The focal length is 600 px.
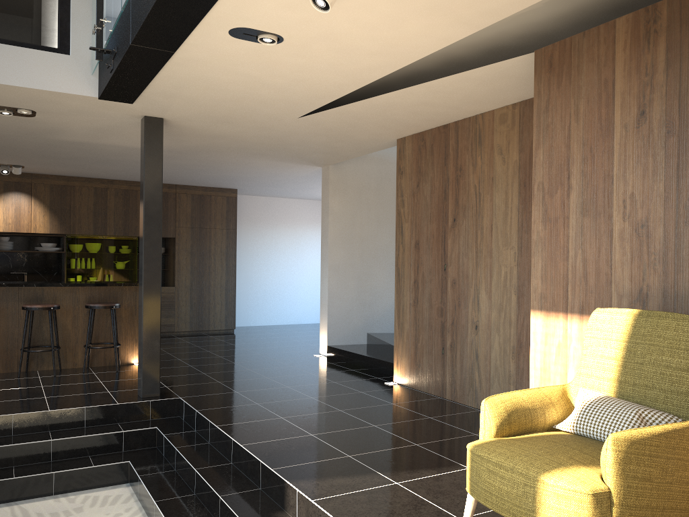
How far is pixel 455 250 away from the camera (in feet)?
18.8

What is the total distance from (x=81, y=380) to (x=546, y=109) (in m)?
5.43

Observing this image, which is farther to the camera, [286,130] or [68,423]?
[286,130]

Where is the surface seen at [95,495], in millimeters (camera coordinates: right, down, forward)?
(-1959, 1804, 4700)

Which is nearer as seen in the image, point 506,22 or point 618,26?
point 618,26

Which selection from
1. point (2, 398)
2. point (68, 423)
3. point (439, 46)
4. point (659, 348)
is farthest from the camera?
point (2, 398)

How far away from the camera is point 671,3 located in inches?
120

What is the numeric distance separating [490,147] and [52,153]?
5.69m

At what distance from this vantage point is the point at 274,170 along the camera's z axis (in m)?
8.95

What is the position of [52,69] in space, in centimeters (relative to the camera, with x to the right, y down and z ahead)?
(-240, -162, 490)

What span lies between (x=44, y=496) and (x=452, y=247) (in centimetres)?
408

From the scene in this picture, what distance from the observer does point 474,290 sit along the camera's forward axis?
18.0ft

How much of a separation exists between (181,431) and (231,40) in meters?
3.31

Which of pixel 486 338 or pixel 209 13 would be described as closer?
pixel 209 13

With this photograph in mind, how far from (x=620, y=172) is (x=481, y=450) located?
174 centimetres

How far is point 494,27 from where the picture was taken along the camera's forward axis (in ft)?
14.0

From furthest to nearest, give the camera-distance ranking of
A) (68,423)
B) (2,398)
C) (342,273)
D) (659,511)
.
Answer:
1. (342,273)
2. (2,398)
3. (68,423)
4. (659,511)

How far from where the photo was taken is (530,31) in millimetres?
4331

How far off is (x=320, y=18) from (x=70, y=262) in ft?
27.3

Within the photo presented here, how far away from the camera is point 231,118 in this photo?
18.8 feet

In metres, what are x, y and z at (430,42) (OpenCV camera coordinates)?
(0.54, -1.40, 3.73)

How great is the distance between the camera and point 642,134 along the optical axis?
318 cm

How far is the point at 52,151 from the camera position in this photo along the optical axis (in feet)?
24.9
